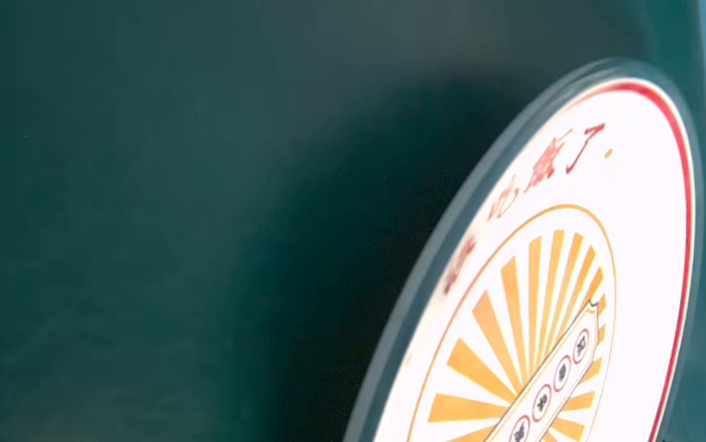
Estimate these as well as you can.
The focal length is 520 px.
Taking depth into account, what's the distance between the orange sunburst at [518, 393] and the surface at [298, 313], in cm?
About 9.0 cm apart.
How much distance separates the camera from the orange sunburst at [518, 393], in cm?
Looks like 15.2 cm.
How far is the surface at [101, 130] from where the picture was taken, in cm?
Roughly 7.0 cm from the viewpoint.
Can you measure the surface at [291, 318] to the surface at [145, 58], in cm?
It comes to 4.5 cm.
